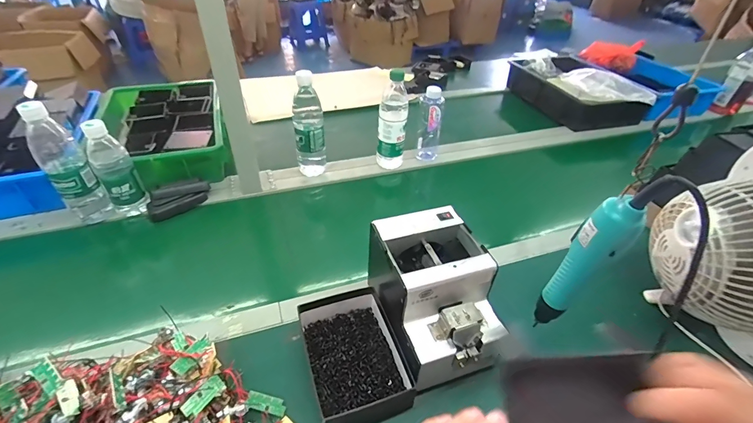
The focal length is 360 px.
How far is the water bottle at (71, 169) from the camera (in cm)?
63.4
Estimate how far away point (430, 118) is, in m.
0.846
